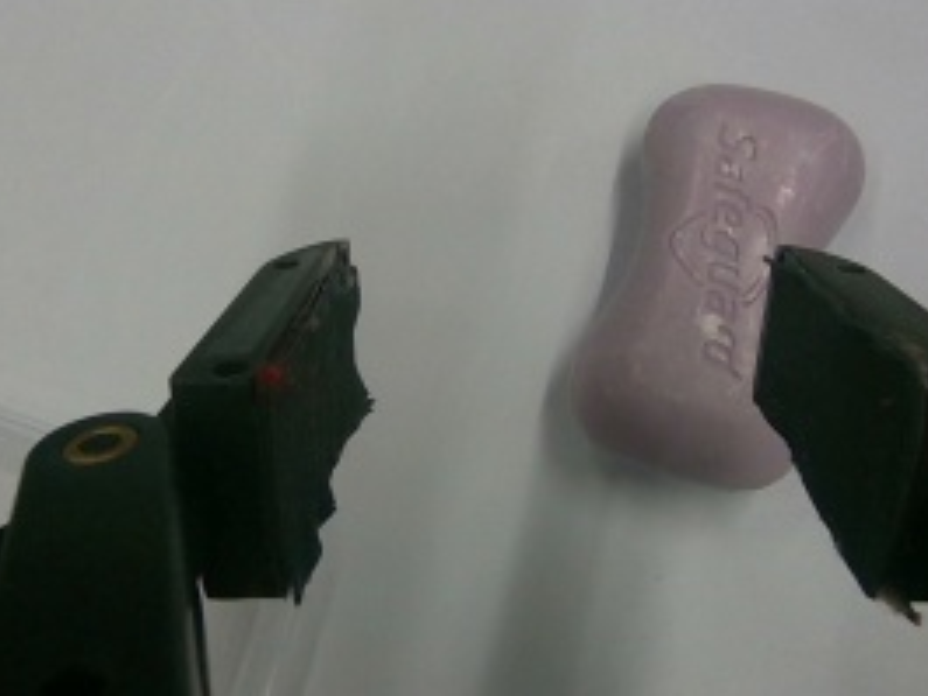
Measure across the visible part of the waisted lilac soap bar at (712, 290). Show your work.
True span ≈ 8.9 cm
Opposite edges: (665, 475), (764, 92)
Span in pixels = √((764 - 665)² + (475 - 92)²) = 396 px
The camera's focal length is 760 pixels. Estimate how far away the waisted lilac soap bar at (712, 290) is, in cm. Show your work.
Distance = focal length · true span / span in pixels = 760 · 8.9 / 396 = 17.1 cm
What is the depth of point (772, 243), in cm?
16.1
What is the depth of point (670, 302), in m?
0.159
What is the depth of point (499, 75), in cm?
21.9
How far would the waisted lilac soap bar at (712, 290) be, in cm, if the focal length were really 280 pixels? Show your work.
Distance = focal length · true span / span in pixels = 280 · 8.9 / 396 = 6.3 cm
